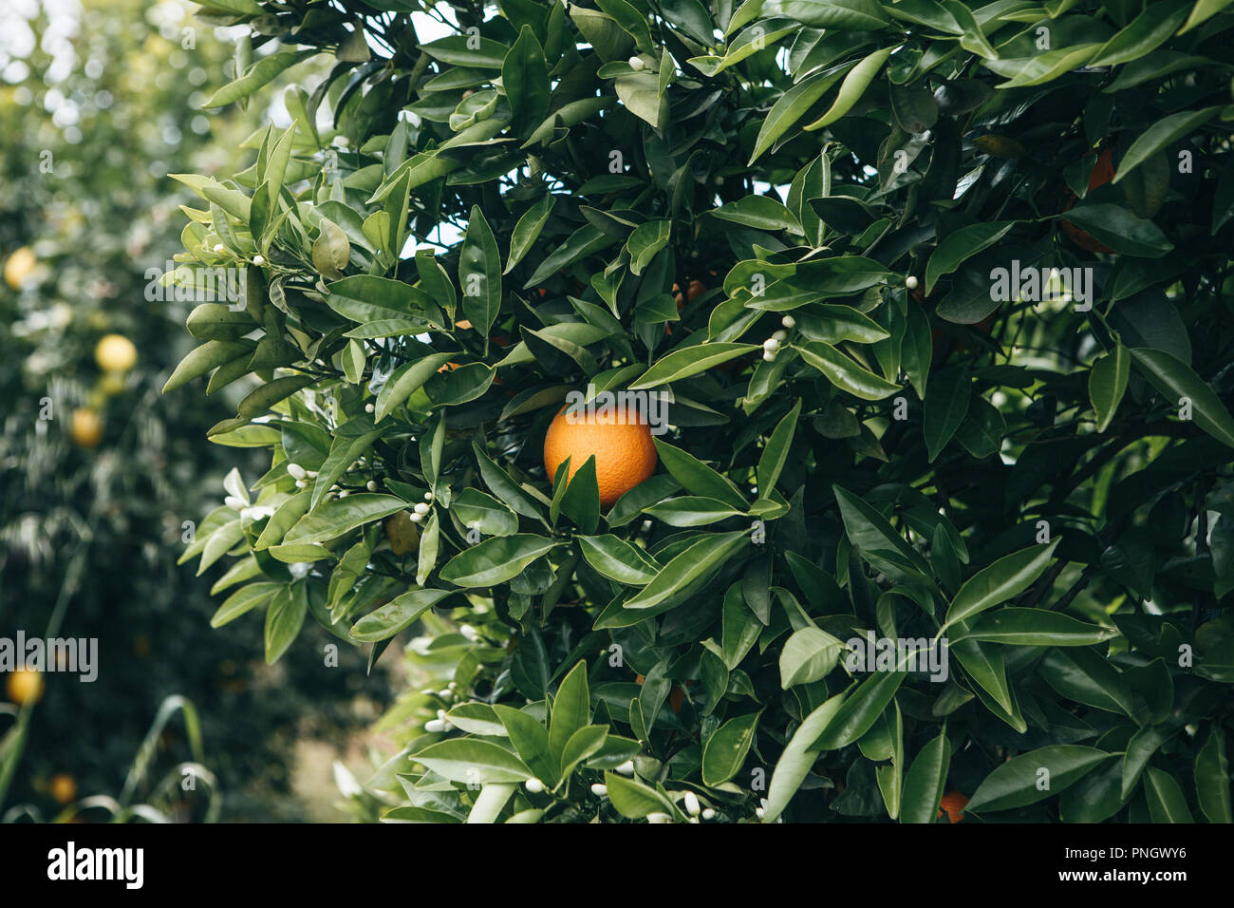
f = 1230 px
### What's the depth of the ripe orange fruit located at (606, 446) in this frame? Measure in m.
Approximately 0.818 m

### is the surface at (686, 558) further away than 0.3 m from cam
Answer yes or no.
Yes

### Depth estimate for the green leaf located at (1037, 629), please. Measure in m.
Approximately 0.729 m

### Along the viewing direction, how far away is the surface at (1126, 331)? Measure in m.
Approximately 0.757 m

